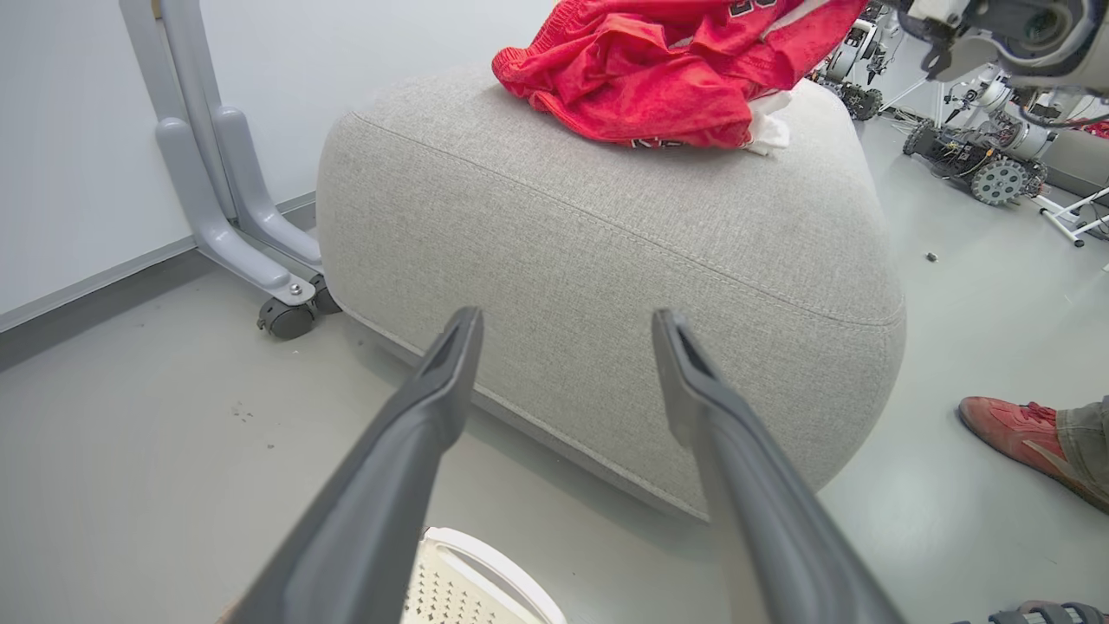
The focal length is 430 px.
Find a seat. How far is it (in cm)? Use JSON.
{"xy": [607, 225], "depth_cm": 30.7}
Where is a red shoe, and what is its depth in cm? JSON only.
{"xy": [1014, 433], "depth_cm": 62.5}
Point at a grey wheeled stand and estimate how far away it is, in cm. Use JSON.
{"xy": [225, 200], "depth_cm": 57.3}
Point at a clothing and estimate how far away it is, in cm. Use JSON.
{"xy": [658, 68], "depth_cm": 31.7}
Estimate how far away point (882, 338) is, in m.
0.283
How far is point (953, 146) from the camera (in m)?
1.794
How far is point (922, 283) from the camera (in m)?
1.038
